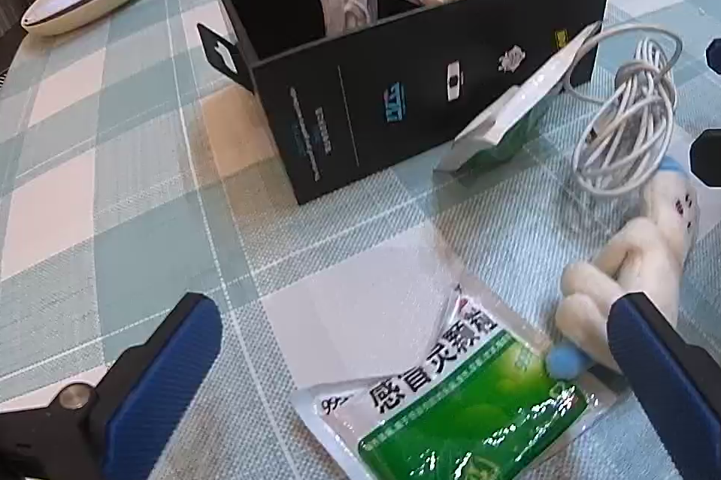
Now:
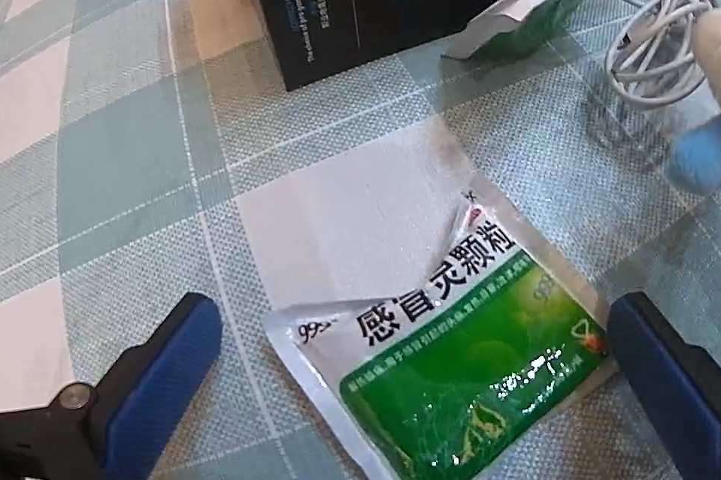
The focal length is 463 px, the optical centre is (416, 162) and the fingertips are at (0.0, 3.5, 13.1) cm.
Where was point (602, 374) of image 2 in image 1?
[582, 424]
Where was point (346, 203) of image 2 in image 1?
[356, 300]
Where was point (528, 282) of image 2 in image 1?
[509, 355]
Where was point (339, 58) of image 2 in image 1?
[341, 175]
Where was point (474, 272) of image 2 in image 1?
[463, 350]
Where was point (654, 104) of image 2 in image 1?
[617, 194]
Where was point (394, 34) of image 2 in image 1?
[387, 151]
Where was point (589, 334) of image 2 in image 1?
[566, 393]
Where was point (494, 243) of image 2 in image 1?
[479, 325]
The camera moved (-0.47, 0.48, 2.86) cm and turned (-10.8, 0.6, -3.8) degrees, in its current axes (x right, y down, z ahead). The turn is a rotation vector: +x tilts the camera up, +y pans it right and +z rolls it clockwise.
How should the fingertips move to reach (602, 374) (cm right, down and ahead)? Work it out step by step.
Same point in image 1: (582, 424)
Lens distortion: noticeable, but triangulation still works here
Without the rotation = (582, 424) rotated by (10.8, -0.6, 3.8) degrees = (550, 327)
Disparity in x = 550 - 602 = -52 px
Pixels from centre = 550 - 416 = 134 px
Depth = (focal length · move right - pixels from centre · move ahead) / disparity = (463 · (-0.47) - 134 · 2.86) / (-52) = (-217.61 - 383.24) / (-52) = -600.85 / (-52) = 11.6 cm
Right of the camera ≈ 5.4 cm
Down from the camera ≈ 6.1 cm
Offset = (right, down, depth) - fingertips = (5.4, 6.1, 11.6) - (0.0, 3.5, 13.1) = (5.4, 2.6, -1.5) cm
If I closed now, would that point be between the fingertips? no
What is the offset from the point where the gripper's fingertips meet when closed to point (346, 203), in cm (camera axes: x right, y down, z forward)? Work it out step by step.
Same point in image 1: (356, 300)
Lens distortion: small
Without the rotation = (356, 300) rotated by (10.8, -0.6, 3.8) degrees = (347, 205)
Disparity in y = 205 - 203 = 2 px, too small to triangulate
Depth by eye ≈ 14.4 cm
Right of the camera = (x - centre x) · depth / focal length = (346 - 416) · 14.4 / 463 = -2.2 cm
Down from the camera = (y - centre y) · depth / focal length = (203 - 162) · 14.4 / 463 = 1.3 cm
Offset = (right, down, depth) - fingertips = (-2.2, 1.3, 14.4) - (0.0, 3.5, 13.1) = (-2.2, -2.2, 1.3) cm
If I closed now, would that point be between the fingertips? no
